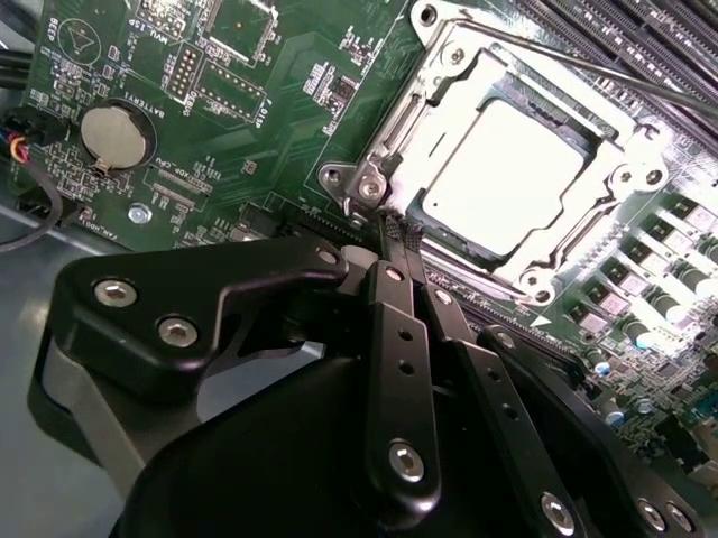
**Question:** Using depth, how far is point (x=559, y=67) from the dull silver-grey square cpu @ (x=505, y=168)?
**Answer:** 33 mm.

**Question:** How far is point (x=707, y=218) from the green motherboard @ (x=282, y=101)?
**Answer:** 148 mm.

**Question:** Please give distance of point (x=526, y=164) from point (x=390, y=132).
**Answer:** 44 mm.

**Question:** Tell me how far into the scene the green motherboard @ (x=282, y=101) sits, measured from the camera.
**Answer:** 139 mm.

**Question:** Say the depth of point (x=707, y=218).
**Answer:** 150 mm.

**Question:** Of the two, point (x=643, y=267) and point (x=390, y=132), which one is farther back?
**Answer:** Point (x=643, y=267).

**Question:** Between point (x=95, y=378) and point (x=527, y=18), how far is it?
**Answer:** 138 mm.

